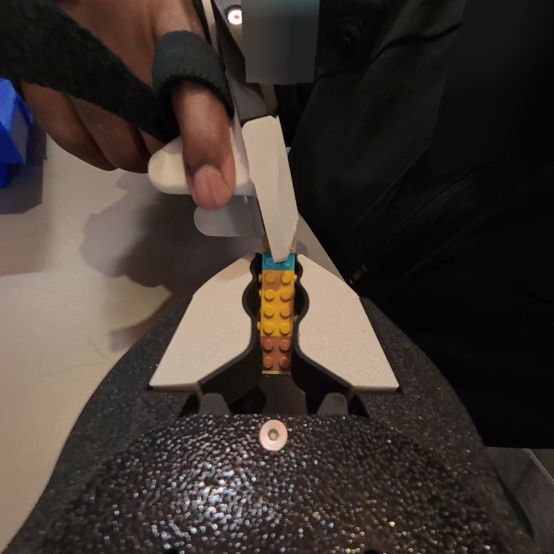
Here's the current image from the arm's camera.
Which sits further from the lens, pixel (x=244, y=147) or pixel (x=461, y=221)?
Pixel (x=461, y=221).
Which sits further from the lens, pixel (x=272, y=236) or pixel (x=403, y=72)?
Pixel (x=403, y=72).
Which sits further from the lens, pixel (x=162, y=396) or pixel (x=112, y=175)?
Pixel (x=112, y=175).
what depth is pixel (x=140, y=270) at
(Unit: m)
Estimated at 0.186 m.
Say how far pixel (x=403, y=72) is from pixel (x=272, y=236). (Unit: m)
About 0.221 m.
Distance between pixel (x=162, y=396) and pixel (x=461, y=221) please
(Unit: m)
Somewhere around 0.220 m.
